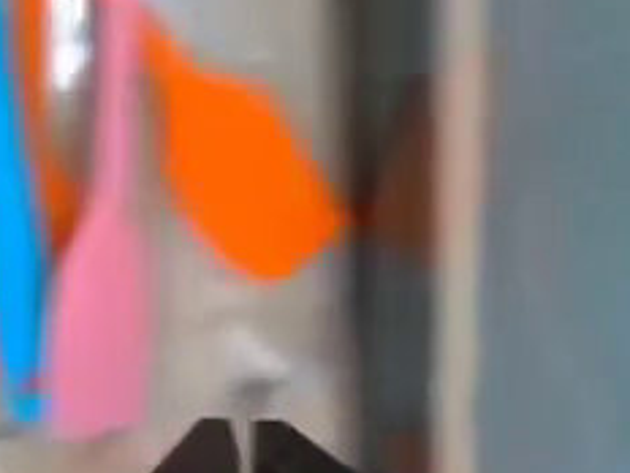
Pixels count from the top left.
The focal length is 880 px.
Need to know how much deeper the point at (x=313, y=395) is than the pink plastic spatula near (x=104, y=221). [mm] Around 49mm, I think.
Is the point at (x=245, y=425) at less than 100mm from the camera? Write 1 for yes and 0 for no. 0
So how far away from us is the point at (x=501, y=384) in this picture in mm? Looks like 307mm.
